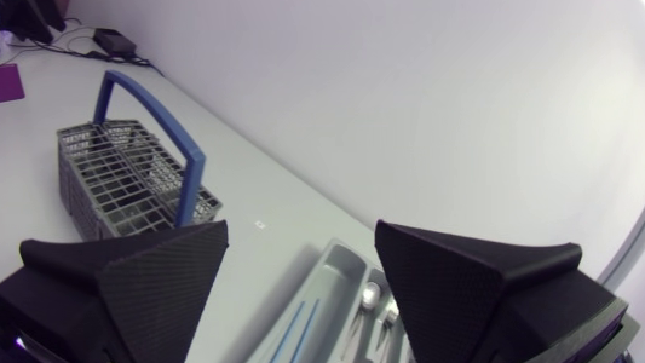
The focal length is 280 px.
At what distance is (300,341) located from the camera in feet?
1.141

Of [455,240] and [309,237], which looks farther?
[309,237]

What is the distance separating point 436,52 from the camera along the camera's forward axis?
0.575m

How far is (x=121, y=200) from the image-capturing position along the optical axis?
0.236m

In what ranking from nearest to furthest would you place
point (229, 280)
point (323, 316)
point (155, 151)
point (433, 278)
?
1. point (433, 278)
2. point (155, 151)
3. point (229, 280)
4. point (323, 316)

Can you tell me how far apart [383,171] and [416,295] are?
2.110 ft

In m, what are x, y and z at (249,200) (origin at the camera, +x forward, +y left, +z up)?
(0.570, 0.153, -0.041)

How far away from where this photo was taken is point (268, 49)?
704 millimetres

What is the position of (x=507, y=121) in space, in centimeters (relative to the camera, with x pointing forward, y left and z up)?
(56.3, -46.5, 13.6)

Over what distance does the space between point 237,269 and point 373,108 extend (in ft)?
1.605

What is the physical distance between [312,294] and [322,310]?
3.3cm

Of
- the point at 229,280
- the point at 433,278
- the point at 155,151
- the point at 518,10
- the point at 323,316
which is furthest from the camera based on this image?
the point at 518,10

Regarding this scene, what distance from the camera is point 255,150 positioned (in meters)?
0.768

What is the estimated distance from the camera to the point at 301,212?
635 mm

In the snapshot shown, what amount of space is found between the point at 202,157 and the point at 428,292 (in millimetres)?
214

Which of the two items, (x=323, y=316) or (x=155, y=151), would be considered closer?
(x=155, y=151)

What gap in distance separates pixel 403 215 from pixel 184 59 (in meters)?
0.869

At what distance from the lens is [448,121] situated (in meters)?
0.615

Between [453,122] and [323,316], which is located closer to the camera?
[323,316]

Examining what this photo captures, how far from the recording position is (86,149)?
9.69 inches

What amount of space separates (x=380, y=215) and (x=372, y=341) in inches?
15.74

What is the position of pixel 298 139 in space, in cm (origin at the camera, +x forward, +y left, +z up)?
(75.4, 6.7, 11.5)

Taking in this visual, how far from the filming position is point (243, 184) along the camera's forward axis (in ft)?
1.973
